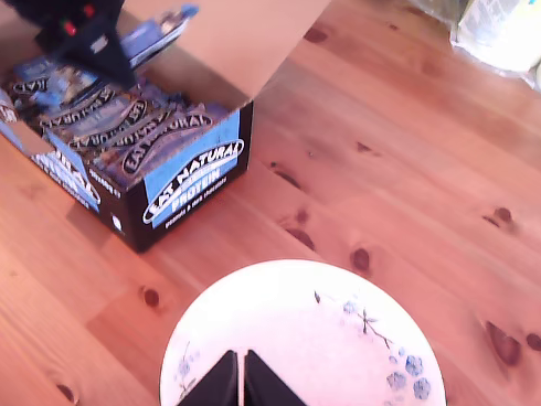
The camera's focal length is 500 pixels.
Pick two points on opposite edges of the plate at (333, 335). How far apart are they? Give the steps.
Physical size: about 18.8 cm
Edge pixels: (177, 324), (442, 384)
Size in pixels = sqrt((442 - 177)^2 + (384 - 324)^2) = 272 px
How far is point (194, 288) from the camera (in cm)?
42.0
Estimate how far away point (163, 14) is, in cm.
37.1
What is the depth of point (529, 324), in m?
0.411
